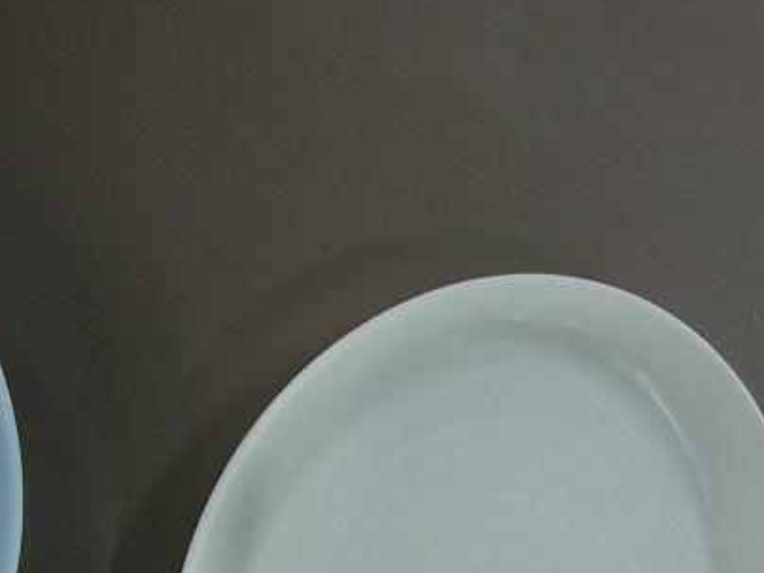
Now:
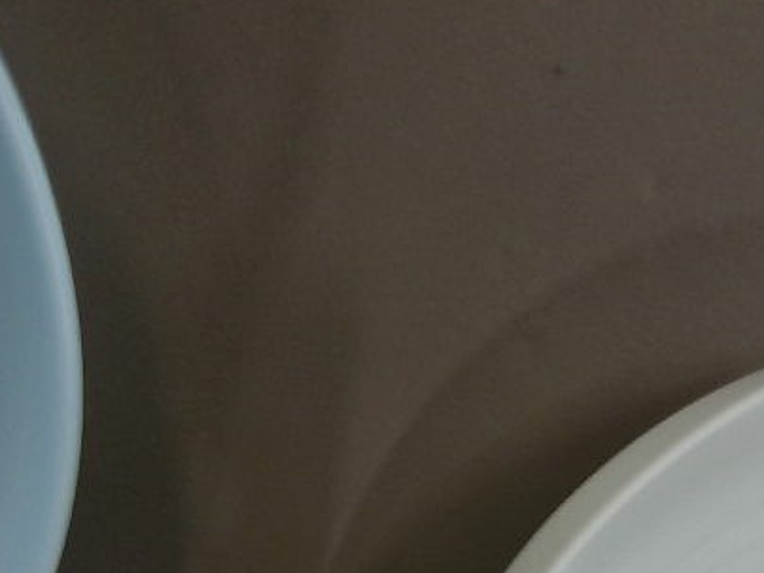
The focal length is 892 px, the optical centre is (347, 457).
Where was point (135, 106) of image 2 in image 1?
[39, 303]
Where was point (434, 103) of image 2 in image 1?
[240, 282]
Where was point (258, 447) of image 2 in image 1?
[142, 522]
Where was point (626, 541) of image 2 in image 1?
[411, 563]
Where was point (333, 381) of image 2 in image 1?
[192, 471]
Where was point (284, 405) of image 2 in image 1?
[158, 491]
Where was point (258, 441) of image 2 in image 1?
[142, 518]
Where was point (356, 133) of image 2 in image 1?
[190, 306]
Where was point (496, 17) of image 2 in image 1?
[275, 226]
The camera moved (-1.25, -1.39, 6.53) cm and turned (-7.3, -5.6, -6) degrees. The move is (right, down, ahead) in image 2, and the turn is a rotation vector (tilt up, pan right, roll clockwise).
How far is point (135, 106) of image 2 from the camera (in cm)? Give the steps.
In image 1: (39, 303)
Lens distortion: small
With the camera's turn undone = (39, 303) rotated by (7.3, 5.6, 6) degrees = (149, 161)
Shift in y = 161 − 106 = 55 px
Pixels from centre = 161 − 457 = -296 px
Depth = (focal length × move down − pixels from centre × move ahead) ÷ shift = (892 × (-1.39) − (-296) × 6.53) ÷ 55 = (-1239.88 − (-1932.88)) ÷ 55 = 693 ÷ 55 = 12.6 cm
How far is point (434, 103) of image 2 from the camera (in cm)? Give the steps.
In image 1: (240, 282)
Lens distortion: small
With the camera's turn undone = (240, 282) rotated by (7.3, 5.6, 6) degrees = (351, 156)
Shift in x = 351 − 434 = -83 px
Pixels from centre = 351 − 347 = 4 px
Depth = (focal length × move right − pixels from centre × move ahead) ÷ shift = (892 × (-1.25) − 4 × 6.53) ÷ (-83) = (-1115 − 26.12) ÷ (-83) = -1141.12 ÷ (-83) = 13.7 cm
